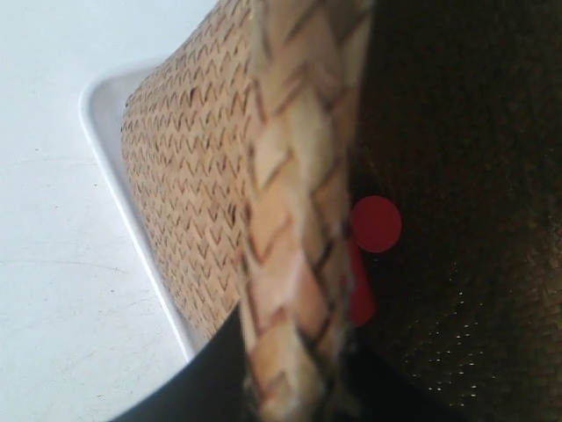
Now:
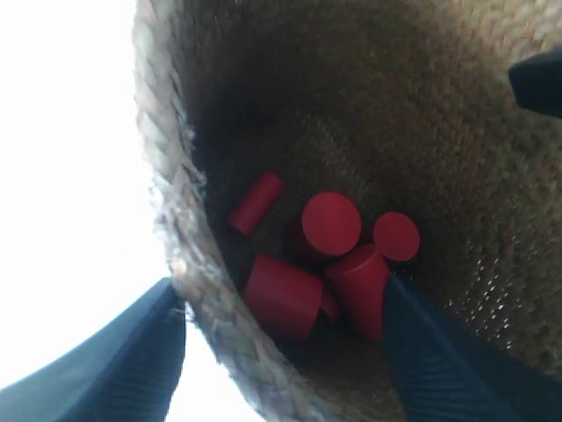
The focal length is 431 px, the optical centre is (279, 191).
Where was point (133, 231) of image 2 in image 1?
[57, 152]
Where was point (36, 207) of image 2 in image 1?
out of view
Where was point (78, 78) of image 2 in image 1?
out of view
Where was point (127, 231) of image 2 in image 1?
[49, 151]
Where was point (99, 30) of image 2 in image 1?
out of view
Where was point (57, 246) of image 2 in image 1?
out of view
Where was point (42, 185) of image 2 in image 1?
out of view
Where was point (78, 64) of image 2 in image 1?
out of view
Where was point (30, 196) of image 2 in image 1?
out of view
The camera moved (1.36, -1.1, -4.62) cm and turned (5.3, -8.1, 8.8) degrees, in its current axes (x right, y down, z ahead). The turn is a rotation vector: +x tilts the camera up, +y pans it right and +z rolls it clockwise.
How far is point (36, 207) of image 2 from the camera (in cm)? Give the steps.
In image 1: out of view, so can't triangulate
Estimated depth ~ 34.6 cm
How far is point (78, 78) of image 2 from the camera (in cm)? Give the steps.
In image 1: out of view, so can't triangulate
Estimated depth ~ 39.1 cm
